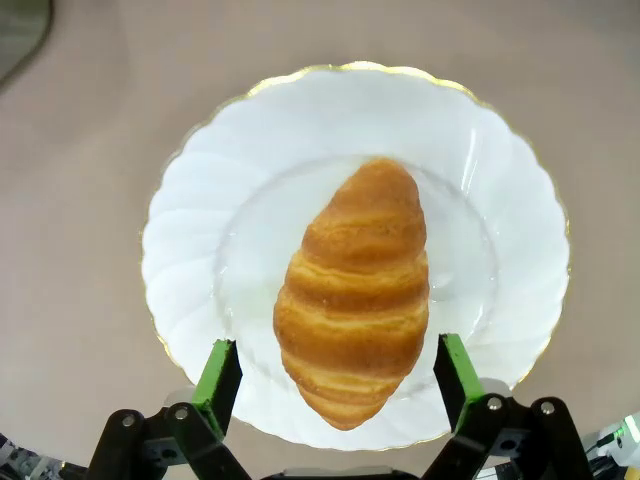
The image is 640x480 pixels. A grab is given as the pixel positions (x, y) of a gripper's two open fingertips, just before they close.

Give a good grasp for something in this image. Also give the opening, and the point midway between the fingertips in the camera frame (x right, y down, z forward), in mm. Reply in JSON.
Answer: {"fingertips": [[256, 284], [435, 338]], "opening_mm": 89, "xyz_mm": [13, 30, 164]}

